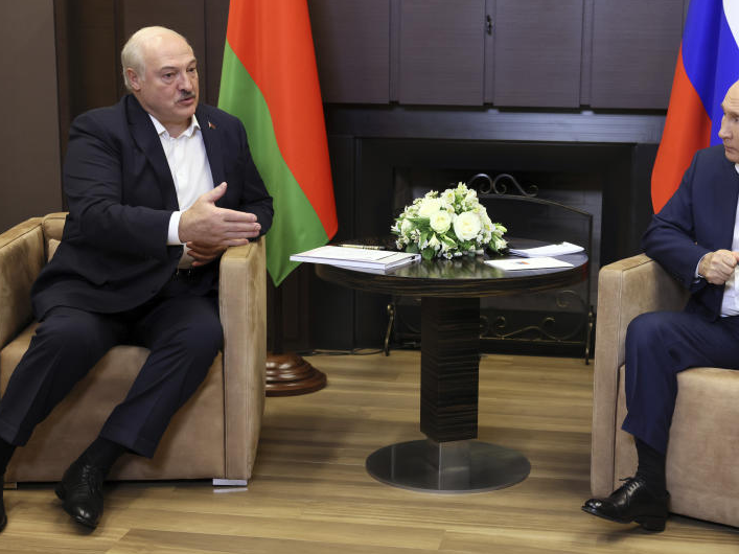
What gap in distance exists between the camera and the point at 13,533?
8.63 feet

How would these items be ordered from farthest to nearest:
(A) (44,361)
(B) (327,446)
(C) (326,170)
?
(C) (326,170) → (B) (327,446) → (A) (44,361)

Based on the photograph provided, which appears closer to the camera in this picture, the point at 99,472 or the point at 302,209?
the point at 99,472

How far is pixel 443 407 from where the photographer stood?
295 cm

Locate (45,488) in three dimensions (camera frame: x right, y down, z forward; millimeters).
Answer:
(-926, 606, 2928)

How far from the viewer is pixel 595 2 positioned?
13.3ft

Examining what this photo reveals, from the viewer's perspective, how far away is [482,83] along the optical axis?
4206 mm

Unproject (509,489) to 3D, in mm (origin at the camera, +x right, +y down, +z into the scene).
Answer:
(406, 617, 2913)

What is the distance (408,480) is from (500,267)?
695 millimetres

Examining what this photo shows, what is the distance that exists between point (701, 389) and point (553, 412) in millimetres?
1163

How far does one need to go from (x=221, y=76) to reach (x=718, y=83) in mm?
1987

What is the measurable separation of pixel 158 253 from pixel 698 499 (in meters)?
1.60

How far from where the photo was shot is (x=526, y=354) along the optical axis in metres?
4.54

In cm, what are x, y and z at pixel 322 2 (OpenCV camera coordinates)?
(-20, -115, 426)

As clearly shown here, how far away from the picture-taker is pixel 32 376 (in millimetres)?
2695

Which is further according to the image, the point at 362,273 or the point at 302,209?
the point at 302,209

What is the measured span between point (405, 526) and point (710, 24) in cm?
222

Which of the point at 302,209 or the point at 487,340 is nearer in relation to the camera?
the point at 302,209

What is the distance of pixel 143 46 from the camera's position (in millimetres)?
2995

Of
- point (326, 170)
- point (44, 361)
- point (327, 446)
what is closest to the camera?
point (44, 361)

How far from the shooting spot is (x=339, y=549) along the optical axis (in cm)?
253

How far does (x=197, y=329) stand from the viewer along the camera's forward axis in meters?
2.76

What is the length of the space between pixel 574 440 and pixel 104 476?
1.53m
